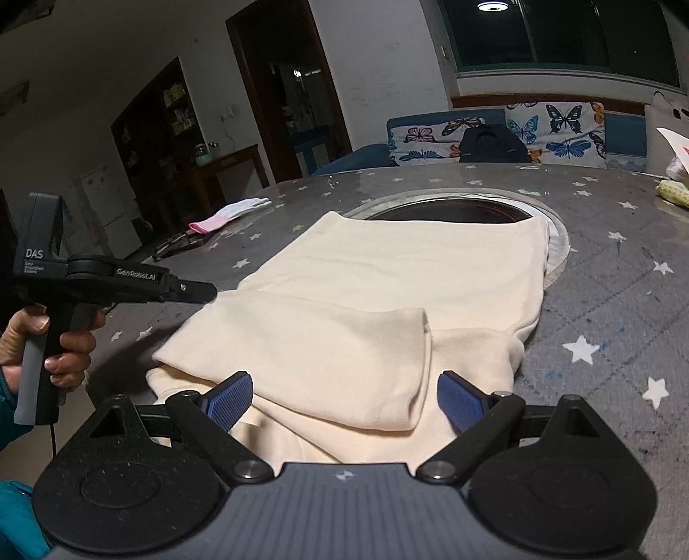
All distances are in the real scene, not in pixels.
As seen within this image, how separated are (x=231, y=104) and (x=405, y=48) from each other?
1679 mm

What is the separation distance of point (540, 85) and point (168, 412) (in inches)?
86.51

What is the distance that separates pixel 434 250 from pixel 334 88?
2.210 metres

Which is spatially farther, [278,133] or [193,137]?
[193,137]

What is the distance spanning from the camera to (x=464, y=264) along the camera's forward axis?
0.266m

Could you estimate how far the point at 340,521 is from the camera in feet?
0.140

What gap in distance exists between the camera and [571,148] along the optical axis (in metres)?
1.213

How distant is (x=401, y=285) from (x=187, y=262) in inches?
15.44

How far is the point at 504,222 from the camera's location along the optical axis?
327 mm

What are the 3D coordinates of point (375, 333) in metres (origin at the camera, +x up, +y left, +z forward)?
(-0.020, -0.017, 0.181)

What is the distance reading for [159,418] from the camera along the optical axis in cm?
7.9

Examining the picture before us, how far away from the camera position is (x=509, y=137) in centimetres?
129.1

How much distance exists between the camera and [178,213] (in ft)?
10.960

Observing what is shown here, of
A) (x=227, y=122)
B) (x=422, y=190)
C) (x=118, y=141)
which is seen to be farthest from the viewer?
(x=118, y=141)

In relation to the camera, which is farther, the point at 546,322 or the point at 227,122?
the point at 227,122

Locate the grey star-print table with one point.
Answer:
(625, 302)

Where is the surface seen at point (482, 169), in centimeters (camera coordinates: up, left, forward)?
(23.6, -25.2, 51.5)

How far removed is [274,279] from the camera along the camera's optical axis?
0.324 m
